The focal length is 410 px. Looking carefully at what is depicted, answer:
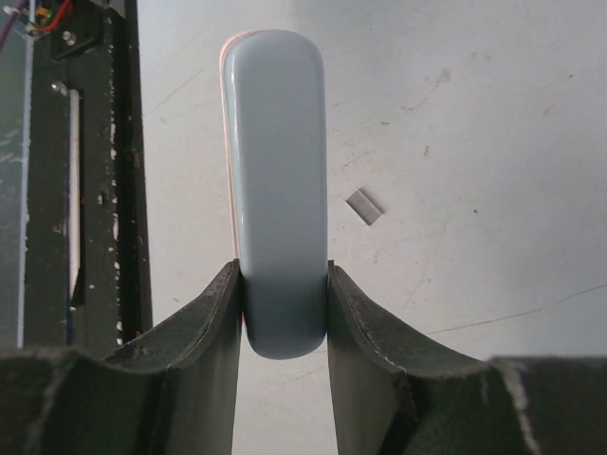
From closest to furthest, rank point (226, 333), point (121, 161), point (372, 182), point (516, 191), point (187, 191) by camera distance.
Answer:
point (226, 333), point (516, 191), point (372, 182), point (187, 191), point (121, 161)

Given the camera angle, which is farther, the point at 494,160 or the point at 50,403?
the point at 494,160

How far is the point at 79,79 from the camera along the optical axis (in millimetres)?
428

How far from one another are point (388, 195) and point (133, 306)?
23.8cm

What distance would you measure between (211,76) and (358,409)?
1.136 ft

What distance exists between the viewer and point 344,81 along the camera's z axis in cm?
31.8

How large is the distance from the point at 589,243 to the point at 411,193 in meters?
0.107

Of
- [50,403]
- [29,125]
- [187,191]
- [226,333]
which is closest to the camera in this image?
[50,403]

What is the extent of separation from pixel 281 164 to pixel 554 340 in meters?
0.212

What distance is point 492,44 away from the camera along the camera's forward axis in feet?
0.932

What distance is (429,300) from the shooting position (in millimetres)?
267

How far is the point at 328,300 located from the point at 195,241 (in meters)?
0.231

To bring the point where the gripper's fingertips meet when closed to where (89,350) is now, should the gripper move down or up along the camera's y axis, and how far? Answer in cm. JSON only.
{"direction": "down", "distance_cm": 9.2}

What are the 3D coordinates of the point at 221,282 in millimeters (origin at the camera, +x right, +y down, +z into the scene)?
(-24, 16, 121)

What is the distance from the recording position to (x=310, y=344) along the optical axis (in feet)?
0.437

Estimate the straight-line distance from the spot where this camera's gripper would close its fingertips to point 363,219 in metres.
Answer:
0.152

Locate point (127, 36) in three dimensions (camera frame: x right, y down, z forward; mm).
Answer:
(-189, -205, 430)

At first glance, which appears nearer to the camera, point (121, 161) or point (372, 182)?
point (372, 182)

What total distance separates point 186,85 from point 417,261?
10.27 inches

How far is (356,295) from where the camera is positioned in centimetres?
11.2

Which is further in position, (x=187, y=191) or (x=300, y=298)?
(x=187, y=191)

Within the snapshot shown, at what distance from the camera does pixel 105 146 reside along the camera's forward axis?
1.294 ft

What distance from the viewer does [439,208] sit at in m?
0.276

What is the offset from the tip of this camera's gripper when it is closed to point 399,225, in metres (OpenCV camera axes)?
(0.072, -0.019, 0.133)

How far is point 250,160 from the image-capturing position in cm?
11.5

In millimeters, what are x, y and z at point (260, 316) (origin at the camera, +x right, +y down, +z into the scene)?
(-14, 28, 128)

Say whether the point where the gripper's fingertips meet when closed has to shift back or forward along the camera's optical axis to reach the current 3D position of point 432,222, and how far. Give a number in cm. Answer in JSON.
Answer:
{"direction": "forward", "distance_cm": 12.6}
